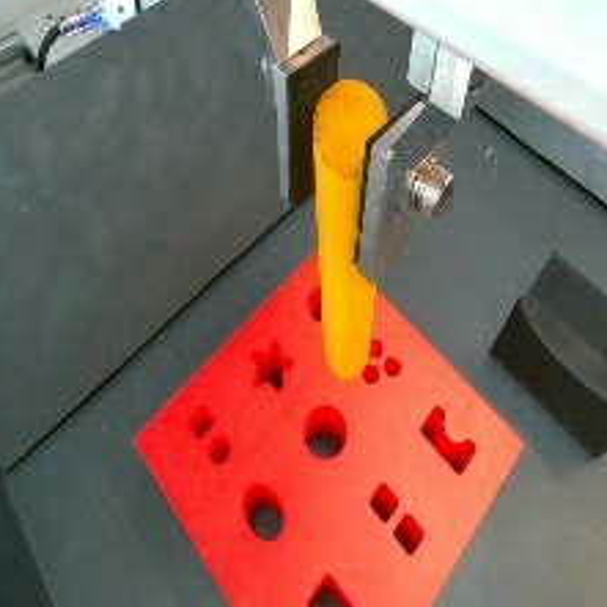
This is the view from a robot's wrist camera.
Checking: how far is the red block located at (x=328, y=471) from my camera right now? 342 mm
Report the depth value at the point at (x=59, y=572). 360 mm
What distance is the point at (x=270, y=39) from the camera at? 126 mm
